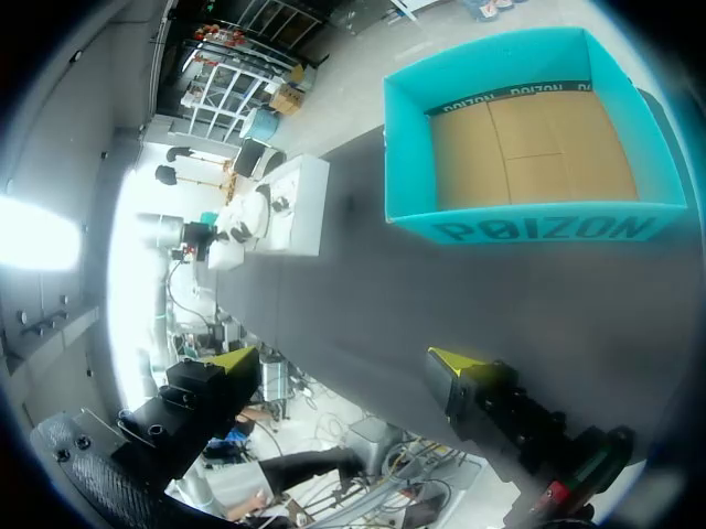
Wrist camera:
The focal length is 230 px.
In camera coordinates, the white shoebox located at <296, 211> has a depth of 60.9 cm.
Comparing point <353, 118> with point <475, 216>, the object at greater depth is point <353, 118>.
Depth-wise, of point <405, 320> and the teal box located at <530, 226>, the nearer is the teal box located at <530, 226>.
